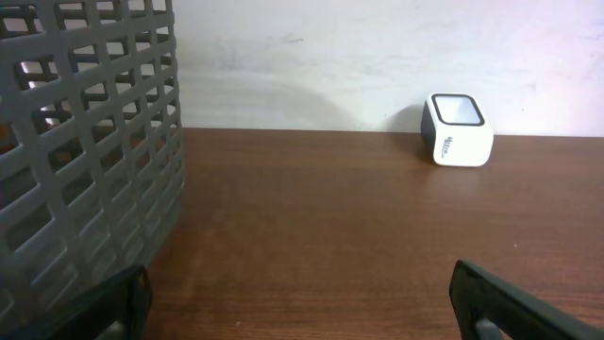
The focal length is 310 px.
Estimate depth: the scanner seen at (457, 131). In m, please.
0.482 meters.
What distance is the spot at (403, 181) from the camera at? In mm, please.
468 millimeters.
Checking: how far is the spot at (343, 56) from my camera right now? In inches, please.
Close to 22.4 inches.
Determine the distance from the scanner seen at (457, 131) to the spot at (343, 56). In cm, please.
I'd say 24.3 centimeters.
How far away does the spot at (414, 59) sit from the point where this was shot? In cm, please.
Estimated at 56.3 centimeters.
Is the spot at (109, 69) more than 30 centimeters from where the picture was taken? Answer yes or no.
no
